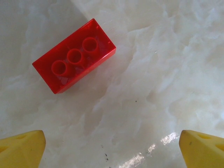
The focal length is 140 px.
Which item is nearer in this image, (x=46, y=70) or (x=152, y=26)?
(x=46, y=70)

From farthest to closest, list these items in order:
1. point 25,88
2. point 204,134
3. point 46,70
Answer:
1. point 25,88
2. point 46,70
3. point 204,134

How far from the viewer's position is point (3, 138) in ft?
0.44

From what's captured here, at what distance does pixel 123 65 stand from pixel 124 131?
2.58 inches

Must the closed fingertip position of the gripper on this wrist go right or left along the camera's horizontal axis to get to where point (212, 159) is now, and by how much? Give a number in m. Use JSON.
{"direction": "right", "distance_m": 0.048}

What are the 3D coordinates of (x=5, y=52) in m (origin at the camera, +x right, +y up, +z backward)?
(-0.105, 0.032, -0.134)

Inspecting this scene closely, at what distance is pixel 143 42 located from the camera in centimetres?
13.8

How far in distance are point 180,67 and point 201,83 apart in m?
0.03

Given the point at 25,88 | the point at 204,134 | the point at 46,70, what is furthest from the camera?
the point at 25,88

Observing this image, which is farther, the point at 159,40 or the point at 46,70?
the point at 159,40

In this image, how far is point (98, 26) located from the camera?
0.11m

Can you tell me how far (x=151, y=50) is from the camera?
138 mm

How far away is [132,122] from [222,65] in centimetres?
11.0

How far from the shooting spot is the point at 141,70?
138 millimetres

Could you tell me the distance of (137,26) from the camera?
138 millimetres

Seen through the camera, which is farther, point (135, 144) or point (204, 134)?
point (135, 144)

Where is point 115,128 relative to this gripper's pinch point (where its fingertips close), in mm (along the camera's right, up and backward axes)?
(3, -8, -44)

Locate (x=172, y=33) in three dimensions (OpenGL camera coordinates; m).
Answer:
(0.061, 0.053, -0.139)

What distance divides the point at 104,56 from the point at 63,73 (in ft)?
0.12

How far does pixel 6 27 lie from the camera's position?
134 mm

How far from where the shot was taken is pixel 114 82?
0.449 ft

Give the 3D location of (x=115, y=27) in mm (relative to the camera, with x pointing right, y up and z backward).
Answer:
(4, 58, -137)

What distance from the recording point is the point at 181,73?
13.9cm

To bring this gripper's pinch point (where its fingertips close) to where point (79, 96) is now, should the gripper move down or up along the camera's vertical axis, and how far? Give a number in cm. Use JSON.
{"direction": "up", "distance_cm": 2.4}

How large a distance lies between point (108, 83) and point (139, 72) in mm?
32

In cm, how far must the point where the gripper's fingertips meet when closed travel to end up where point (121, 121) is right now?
4.5
